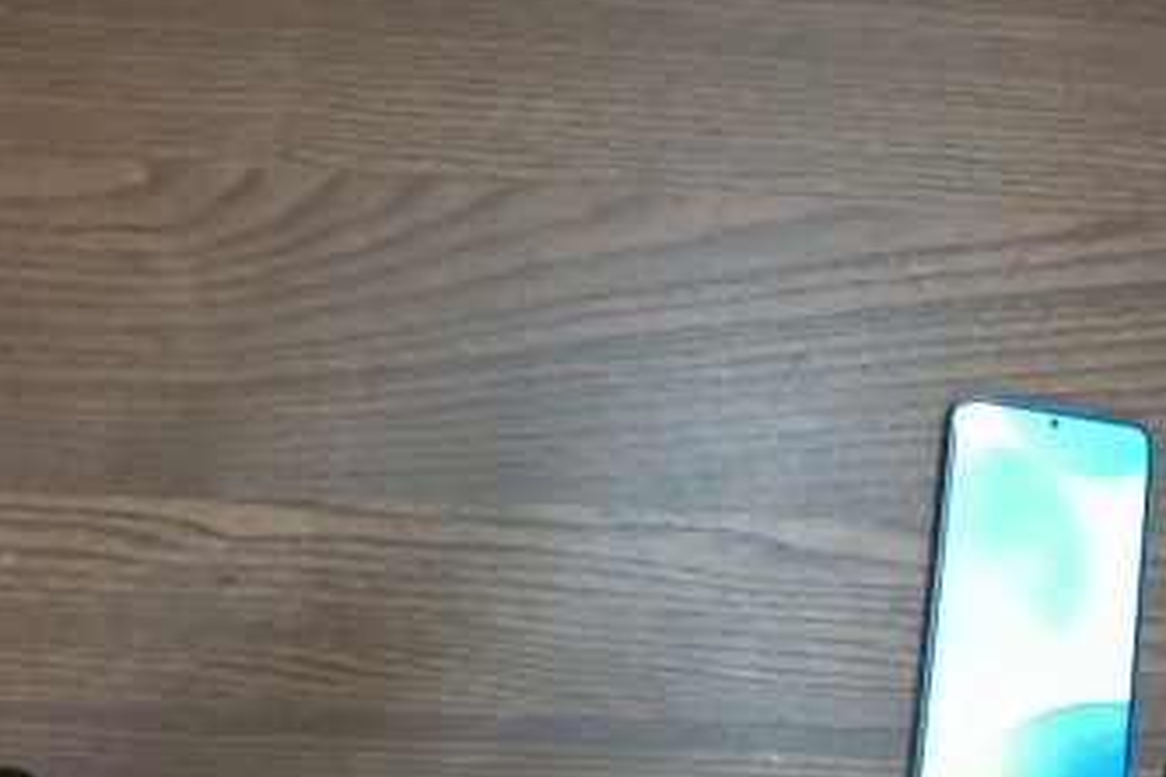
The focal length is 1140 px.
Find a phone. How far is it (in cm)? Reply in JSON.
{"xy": [1024, 726], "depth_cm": 39.6}
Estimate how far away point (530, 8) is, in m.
0.43
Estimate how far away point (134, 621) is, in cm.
38.8
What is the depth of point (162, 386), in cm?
40.1
